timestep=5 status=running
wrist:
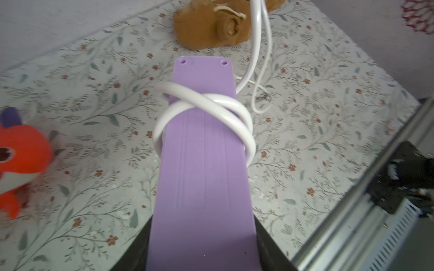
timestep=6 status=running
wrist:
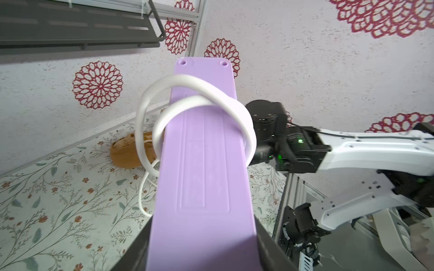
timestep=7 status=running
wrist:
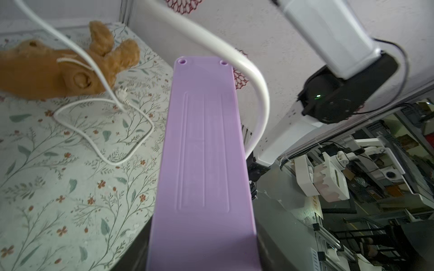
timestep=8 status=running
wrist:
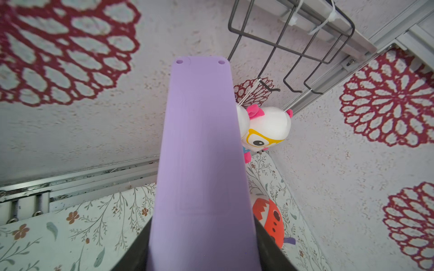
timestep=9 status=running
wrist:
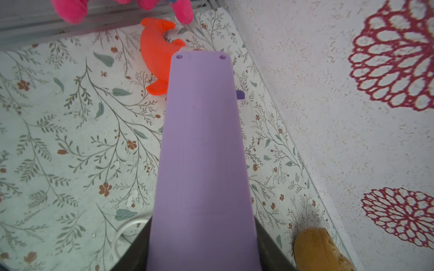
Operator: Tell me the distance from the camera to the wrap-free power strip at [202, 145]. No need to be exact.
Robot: 95 mm or so.
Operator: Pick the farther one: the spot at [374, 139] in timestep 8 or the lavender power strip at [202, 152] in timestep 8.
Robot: My answer is the spot at [374, 139] in timestep 8.
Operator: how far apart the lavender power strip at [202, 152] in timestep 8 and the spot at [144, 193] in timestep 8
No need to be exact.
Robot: About 296 mm apart.
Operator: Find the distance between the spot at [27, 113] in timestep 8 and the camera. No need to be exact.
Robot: Somewhere near 203 mm.
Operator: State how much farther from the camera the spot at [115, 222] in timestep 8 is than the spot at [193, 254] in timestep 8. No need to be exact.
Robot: The gap is 220 mm.
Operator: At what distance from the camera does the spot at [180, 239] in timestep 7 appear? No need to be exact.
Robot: About 70 mm.
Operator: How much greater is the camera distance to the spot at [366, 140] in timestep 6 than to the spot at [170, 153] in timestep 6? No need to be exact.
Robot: Looks like 181 mm.
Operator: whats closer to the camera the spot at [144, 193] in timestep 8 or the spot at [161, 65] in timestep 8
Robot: The spot at [161, 65] in timestep 8 is closest.
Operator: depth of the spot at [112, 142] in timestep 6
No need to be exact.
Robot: The depth is 575 mm.
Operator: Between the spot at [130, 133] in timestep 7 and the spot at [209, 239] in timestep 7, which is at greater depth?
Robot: My answer is the spot at [130, 133] in timestep 7.
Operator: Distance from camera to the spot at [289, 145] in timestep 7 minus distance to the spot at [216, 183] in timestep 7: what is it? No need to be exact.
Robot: It's 312 mm deeper.
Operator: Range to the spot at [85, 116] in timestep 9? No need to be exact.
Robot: It's roughly 237 mm from the lens.
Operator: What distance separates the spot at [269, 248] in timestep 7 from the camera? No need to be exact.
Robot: Close to 65 mm.
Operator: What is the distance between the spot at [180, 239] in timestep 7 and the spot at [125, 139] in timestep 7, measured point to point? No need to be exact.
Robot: Around 401 mm, point to point.
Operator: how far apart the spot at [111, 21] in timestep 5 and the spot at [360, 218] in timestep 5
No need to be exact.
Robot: Straight line: 784 mm.
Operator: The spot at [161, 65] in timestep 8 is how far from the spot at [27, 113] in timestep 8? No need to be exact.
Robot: About 189 mm apart.
